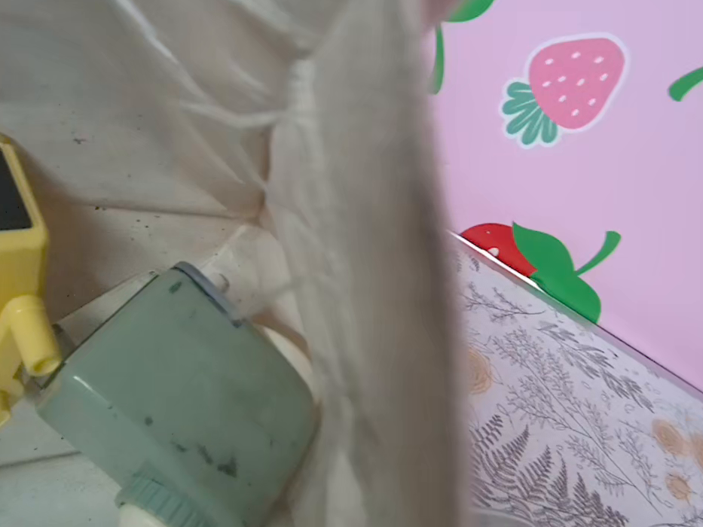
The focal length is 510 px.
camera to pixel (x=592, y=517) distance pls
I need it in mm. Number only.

313

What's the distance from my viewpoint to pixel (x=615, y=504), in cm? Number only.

32.6

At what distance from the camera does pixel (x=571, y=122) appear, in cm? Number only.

39.8

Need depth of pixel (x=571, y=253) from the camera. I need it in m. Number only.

0.449

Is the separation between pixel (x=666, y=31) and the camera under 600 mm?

yes

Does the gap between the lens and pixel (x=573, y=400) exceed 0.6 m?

no

